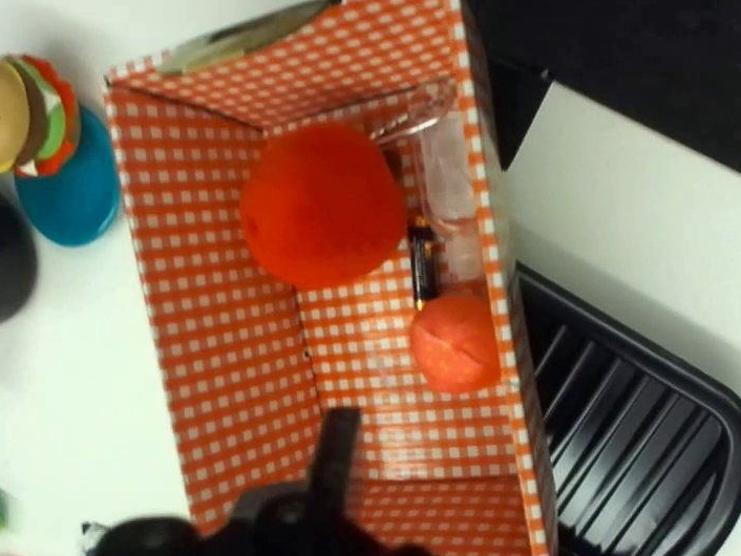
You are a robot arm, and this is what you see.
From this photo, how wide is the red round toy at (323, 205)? 7.8 centimetres wide.
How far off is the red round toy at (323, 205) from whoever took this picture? Approximately 36.0 centimetres.
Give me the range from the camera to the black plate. It's about 42.0 centimetres away.
